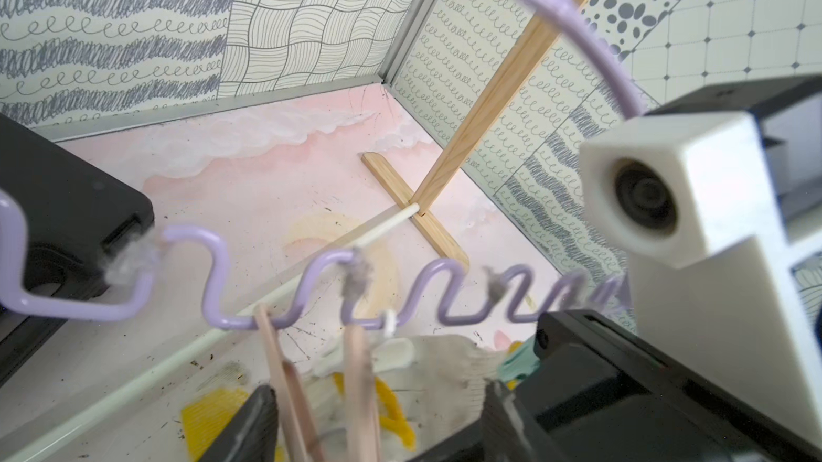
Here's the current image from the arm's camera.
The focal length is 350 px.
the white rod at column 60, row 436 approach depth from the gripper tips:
7.5 cm
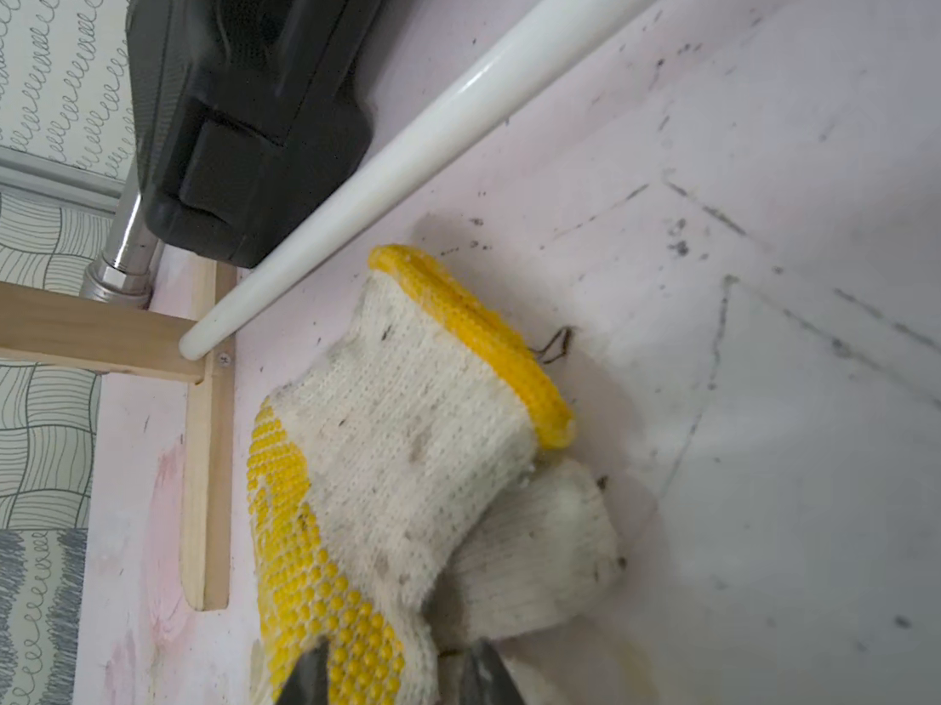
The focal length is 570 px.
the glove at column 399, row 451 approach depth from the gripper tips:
5.1 cm
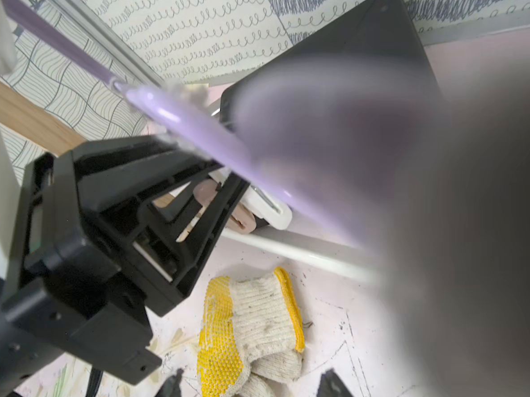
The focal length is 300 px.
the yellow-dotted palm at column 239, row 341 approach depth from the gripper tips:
14.9 cm
